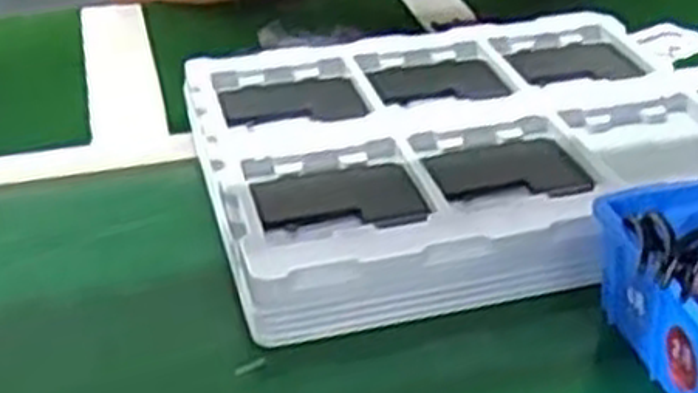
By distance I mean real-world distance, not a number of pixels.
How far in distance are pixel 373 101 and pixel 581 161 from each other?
149mm

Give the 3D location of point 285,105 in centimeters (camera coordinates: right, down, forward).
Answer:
(-4.0, -5.8, 72.0)

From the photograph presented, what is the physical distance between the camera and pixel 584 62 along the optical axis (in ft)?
2.515

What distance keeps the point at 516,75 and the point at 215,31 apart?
30.7 centimetres

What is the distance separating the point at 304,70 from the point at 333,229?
0.648 feet

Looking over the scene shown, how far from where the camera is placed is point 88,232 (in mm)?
656

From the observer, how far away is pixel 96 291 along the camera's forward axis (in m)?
0.624

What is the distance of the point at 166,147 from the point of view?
2.430 ft

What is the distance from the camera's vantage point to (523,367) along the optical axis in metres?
0.593

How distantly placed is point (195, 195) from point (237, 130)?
0.166 feet

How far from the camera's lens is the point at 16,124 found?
78.9 cm

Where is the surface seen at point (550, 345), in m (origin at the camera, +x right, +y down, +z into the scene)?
(0.108, 0.080, 0.588)

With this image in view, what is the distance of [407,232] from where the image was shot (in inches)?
22.67

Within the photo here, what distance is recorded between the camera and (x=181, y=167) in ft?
2.280

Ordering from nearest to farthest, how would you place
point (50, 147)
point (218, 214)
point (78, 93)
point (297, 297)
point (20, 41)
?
point (297, 297)
point (218, 214)
point (50, 147)
point (78, 93)
point (20, 41)

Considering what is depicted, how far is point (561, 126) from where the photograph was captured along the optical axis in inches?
26.37

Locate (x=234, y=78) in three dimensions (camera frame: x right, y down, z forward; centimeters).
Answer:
(-7.6, -7.9, 74.8)

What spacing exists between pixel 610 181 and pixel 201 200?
0.779ft

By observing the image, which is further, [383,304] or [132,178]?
[132,178]

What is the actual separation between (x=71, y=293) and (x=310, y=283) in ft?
0.508

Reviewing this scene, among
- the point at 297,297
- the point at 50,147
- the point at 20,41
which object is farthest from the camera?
the point at 20,41

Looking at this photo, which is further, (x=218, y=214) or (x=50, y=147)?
(x=50, y=147)

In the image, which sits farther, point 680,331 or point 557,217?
point 557,217
